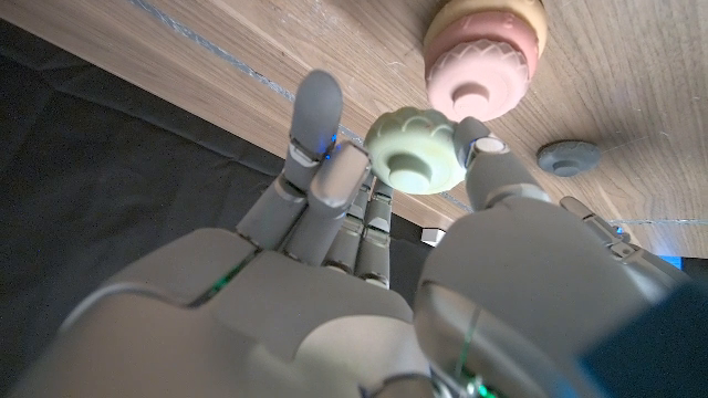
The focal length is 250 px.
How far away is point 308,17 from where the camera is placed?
234 millimetres

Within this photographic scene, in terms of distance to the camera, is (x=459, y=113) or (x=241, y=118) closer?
(x=459, y=113)

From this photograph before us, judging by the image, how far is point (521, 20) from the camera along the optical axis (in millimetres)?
166

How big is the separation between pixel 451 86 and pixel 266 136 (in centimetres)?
42.0

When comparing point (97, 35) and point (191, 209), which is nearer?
point (97, 35)

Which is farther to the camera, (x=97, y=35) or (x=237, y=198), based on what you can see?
(x=237, y=198)

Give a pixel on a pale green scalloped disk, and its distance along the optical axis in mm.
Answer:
(413, 152), 128 mm

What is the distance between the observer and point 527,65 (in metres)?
0.17

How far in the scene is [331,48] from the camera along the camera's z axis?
260 millimetres

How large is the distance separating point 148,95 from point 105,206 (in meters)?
0.20

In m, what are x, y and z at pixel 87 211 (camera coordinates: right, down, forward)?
(-0.441, 0.006, 0.403)

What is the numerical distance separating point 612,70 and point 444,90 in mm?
143

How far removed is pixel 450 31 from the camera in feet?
0.58

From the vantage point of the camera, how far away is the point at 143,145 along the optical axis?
453 millimetres

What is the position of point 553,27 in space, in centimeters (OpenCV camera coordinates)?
(14.8, -12.6, 18.7)

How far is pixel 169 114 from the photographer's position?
481 mm

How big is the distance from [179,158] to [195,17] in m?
0.29

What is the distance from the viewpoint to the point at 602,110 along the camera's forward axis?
0.789ft
